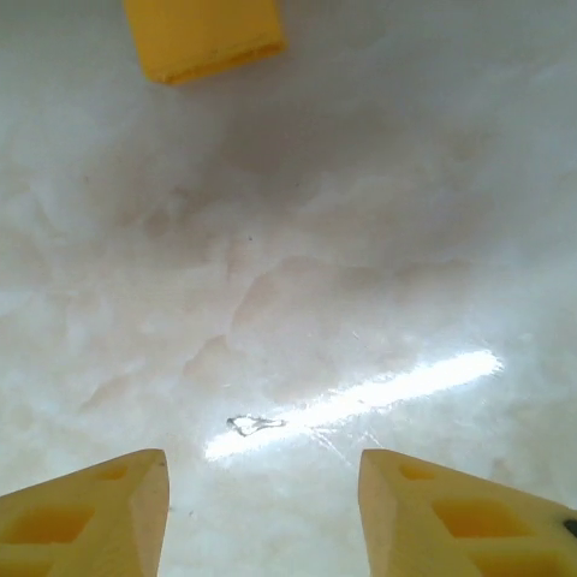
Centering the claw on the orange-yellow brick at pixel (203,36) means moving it 1 cm left and 8 cm up.
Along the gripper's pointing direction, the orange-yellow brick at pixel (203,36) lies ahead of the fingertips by 4 cm.
